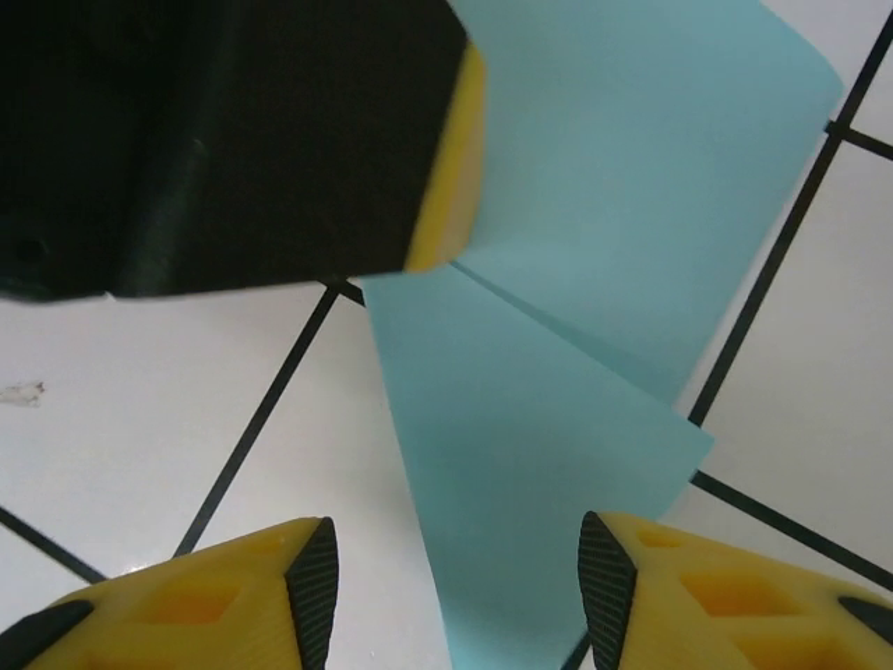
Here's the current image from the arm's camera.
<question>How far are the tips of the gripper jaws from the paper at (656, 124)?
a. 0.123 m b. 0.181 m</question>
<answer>a</answer>
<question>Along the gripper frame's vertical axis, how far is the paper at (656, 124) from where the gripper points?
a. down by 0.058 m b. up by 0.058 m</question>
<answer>b</answer>
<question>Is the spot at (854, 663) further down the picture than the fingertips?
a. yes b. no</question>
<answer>a</answer>
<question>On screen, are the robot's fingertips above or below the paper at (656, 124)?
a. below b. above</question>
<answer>a</answer>
